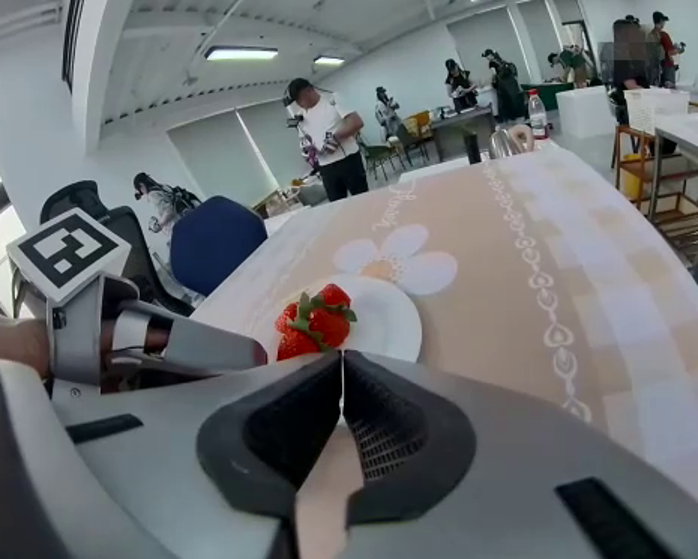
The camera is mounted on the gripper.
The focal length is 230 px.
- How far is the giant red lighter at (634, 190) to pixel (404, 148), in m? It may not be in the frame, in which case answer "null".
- null
